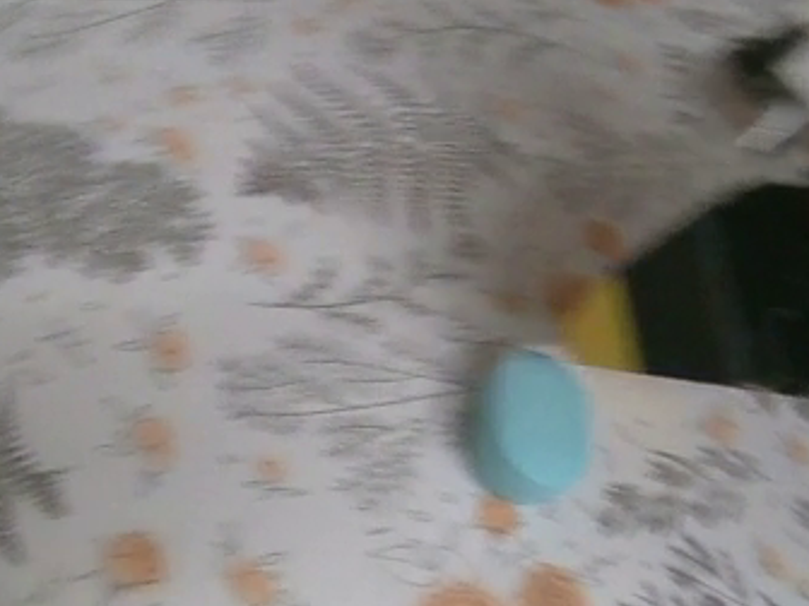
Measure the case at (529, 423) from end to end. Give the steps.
Actual size ≈ 6.0 cm
Opposite edges: (529, 349), (529, 503)
Apparent size = 503 - 349 = 154 px
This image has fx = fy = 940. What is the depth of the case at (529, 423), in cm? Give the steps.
Depth = focal length · actual size / apparent size = 940 · 6.0 / 154 = 36.6 cm
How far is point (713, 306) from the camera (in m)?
0.294
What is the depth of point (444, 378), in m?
0.371
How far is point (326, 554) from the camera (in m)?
0.315
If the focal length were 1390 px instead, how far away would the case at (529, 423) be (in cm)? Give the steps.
Depth = focal length · actual size / apparent size = 1390 · 6.0 / 154 = 54.2 cm
